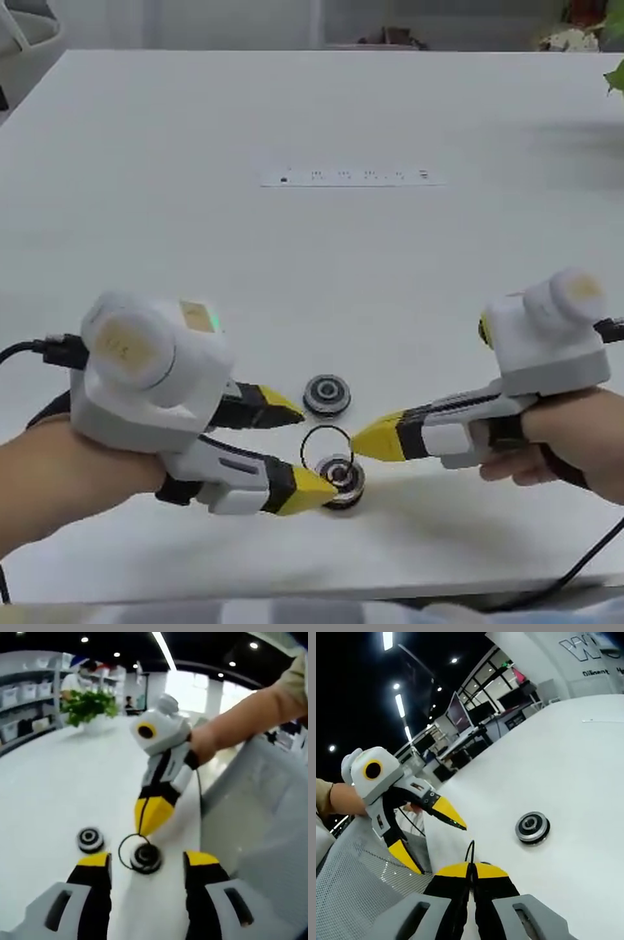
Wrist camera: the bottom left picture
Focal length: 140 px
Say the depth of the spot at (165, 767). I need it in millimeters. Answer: Around 202 millimetres.
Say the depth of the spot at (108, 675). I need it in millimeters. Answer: Around 2627 millimetres.
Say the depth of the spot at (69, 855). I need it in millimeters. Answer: Around 158 millimetres.
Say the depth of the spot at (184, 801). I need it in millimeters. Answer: Around 293 millimetres.
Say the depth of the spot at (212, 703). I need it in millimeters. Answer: Around 3929 millimetres.
